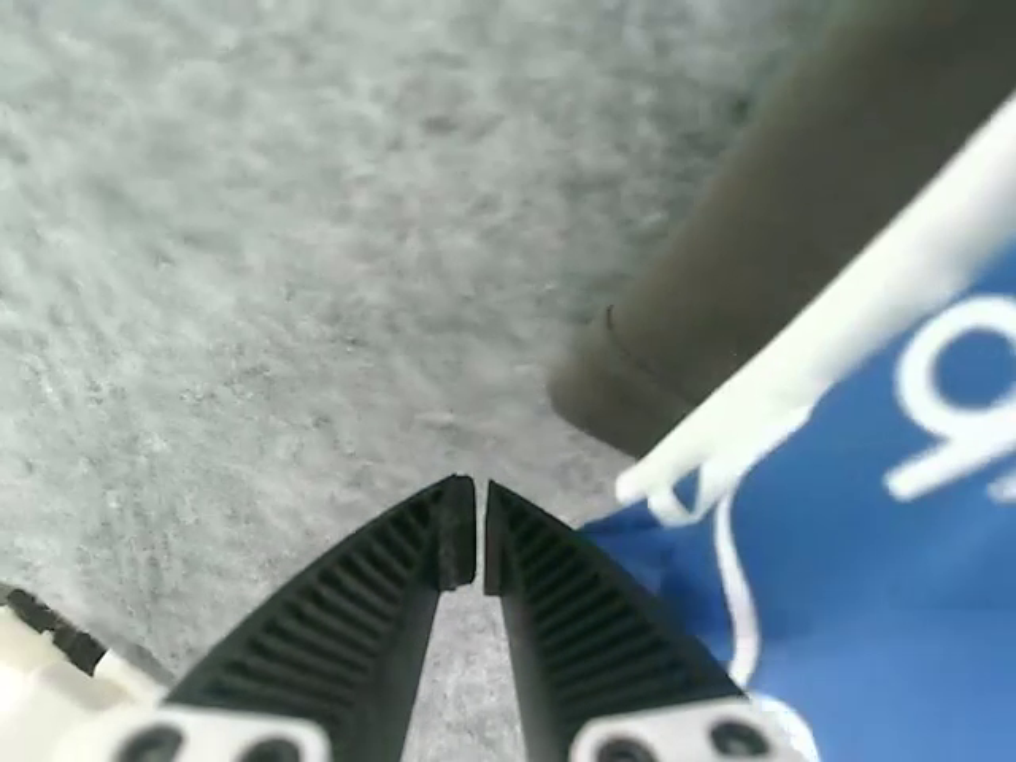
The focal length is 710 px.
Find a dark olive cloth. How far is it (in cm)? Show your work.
Position in the image: (792, 238)
Opposite edges: (731, 154), (847, 263)
Size in the image = sqrt((847 - 731)^2 + (263 - 154)^2) = 159 px
Real size ≈ 2.1 cm
Distance from the camera = focal length * real size / size in the image = 710 * 2.1 / 159 = 9.4 cm
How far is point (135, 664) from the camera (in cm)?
22.7
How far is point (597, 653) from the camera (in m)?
0.09
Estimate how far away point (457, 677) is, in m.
0.19
